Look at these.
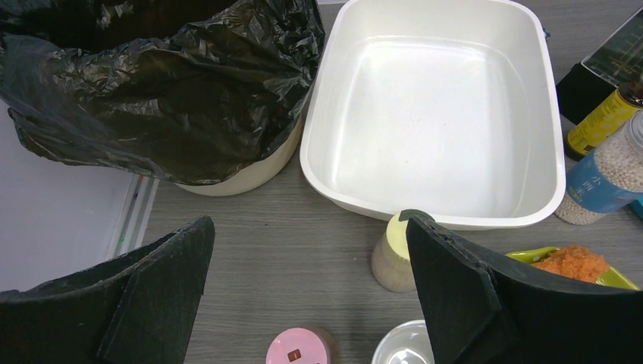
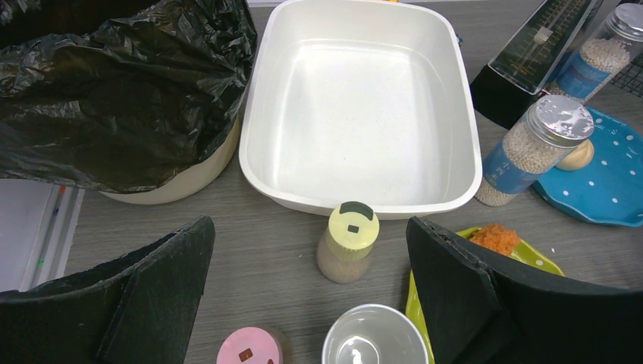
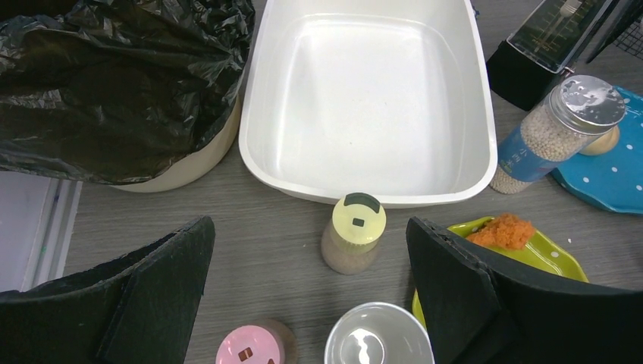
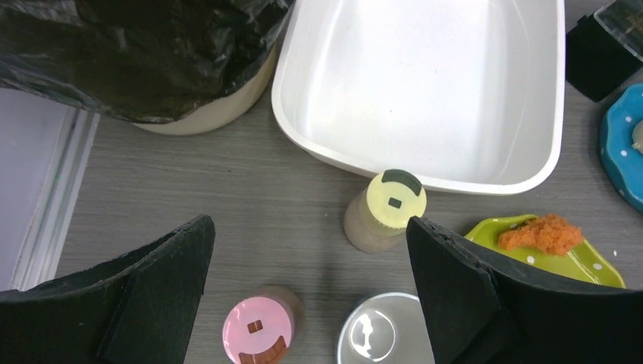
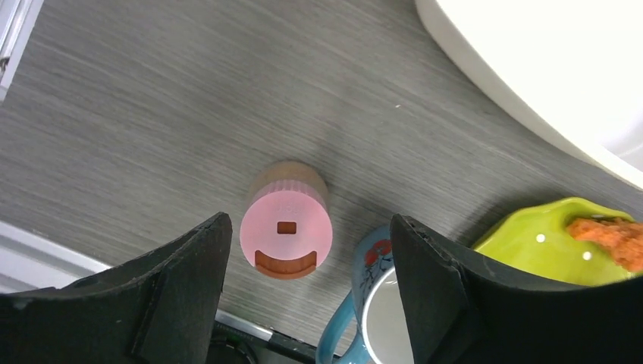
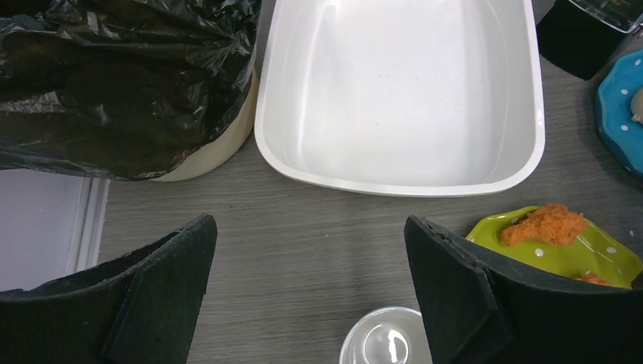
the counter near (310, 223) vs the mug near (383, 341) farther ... The counter
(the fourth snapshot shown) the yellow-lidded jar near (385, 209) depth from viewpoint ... 0.25m
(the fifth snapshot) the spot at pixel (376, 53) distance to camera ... 0.26m
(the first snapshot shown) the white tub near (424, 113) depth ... 0.47m
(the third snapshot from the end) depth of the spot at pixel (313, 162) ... 0.37m
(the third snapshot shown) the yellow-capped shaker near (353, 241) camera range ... 0.27m
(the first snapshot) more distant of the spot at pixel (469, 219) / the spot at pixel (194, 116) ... The spot at pixel (469, 219)
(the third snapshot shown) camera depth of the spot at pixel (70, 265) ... 0.36m
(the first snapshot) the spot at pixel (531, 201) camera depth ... 0.34m
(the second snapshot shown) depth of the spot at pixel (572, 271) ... 0.39m
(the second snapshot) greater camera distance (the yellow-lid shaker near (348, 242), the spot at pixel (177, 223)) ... The spot at pixel (177, 223)
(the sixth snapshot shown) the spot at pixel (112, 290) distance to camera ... 0.07m
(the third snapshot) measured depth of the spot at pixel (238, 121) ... 0.41m
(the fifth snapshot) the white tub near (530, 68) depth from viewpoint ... 0.27m
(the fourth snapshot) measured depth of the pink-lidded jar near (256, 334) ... 0.22m
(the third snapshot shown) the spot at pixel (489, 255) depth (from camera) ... 0.10m
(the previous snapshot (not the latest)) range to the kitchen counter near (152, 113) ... 0.25m
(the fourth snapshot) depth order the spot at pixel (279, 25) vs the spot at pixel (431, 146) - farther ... The spot at pixel (431, 146)
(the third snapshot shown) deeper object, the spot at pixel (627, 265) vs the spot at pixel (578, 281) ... The spot at pixel (627, 265)
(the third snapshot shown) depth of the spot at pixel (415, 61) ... 0.50m
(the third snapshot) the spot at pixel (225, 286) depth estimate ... 0.36m
